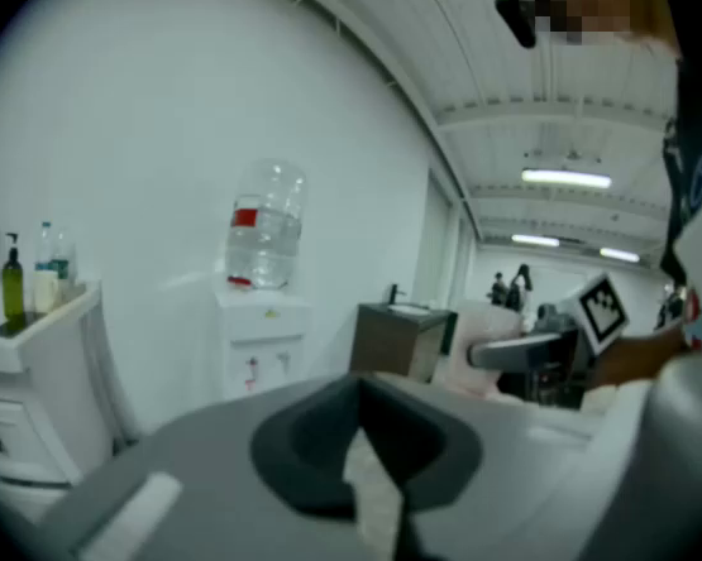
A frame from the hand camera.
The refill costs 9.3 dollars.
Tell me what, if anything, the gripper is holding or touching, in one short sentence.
The gripper doesn't appear to be clearly holding anything.
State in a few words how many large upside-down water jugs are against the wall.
One water jug.
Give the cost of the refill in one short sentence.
The refill costs 9.3 dollars.
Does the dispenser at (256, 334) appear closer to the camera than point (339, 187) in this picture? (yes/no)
yes
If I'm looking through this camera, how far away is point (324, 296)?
approximately 114.2 cm
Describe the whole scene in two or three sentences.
This is a wide-angle view of a bright room with white walls and a white beamed ceiling with long lights. A water cooler stands by the wall, with bottles on a white surface to its left and a dark cabinet with a sink and tap to its right. Pale pink and dark equipment is on the right, along with a black-and-white square marker, and grey and black gripper parts fill the foreground.
